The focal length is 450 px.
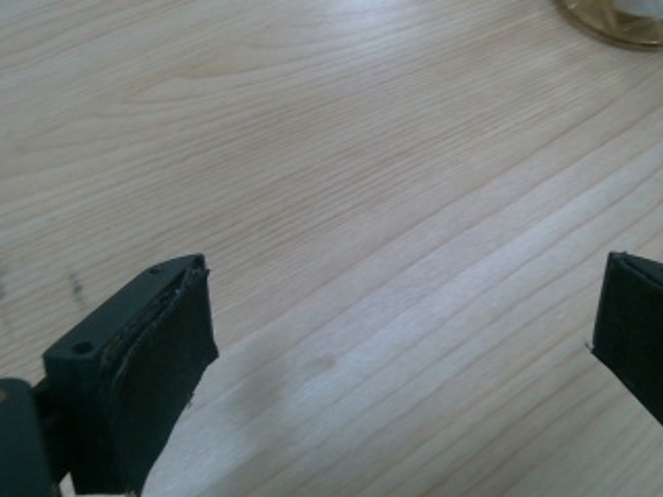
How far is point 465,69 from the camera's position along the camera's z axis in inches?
6.78

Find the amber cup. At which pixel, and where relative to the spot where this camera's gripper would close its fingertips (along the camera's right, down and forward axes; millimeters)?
(647, 23), offset (105, -92, 52)

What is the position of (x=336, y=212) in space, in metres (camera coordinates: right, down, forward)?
(0.002, -0.012, 0.148)

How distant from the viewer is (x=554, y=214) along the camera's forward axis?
0.145m

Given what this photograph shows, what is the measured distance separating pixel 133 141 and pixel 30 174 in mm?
36

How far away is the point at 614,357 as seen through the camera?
0.086 m

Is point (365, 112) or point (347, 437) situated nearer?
point (347, 437)

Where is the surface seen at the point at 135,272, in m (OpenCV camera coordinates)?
(-0.061, 0.007, 0.142)

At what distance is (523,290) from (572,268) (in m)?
0.018

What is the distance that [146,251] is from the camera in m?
0.145

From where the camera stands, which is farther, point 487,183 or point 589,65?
point 589,65

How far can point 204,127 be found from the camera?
16.5 cm

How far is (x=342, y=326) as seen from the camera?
13.2 cm

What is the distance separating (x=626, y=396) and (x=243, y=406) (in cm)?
10.6

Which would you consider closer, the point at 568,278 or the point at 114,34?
the point at 568,278

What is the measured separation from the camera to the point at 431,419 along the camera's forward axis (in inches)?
4.75

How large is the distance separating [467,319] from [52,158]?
151 millimetres

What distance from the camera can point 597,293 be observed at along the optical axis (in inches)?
5.26
